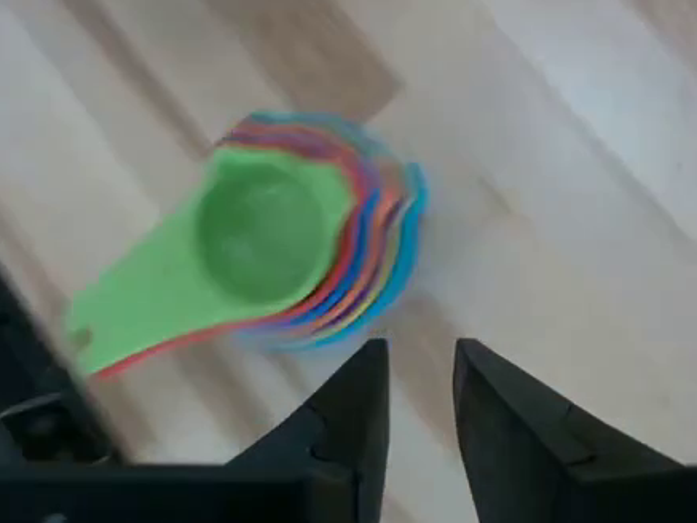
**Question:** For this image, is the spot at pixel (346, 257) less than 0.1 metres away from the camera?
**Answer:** no

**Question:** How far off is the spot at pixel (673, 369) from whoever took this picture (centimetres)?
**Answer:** 20 centimetres

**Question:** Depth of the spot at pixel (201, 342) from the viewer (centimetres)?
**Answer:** 26 centimetres

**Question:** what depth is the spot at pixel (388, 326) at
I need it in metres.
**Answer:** 0.24 metres

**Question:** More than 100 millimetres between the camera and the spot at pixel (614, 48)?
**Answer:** yes

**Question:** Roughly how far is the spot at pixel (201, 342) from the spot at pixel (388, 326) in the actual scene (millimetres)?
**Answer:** 96 millimetres

